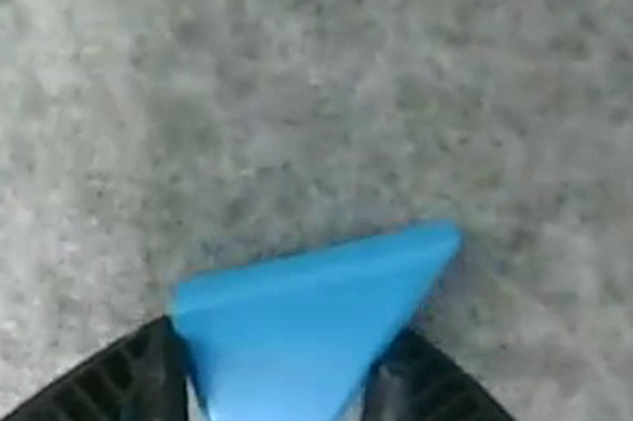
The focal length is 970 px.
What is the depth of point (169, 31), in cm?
11.1
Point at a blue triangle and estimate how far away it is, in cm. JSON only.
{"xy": [303, 318], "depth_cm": 11.6}
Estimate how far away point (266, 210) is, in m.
0.12
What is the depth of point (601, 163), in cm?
11.1
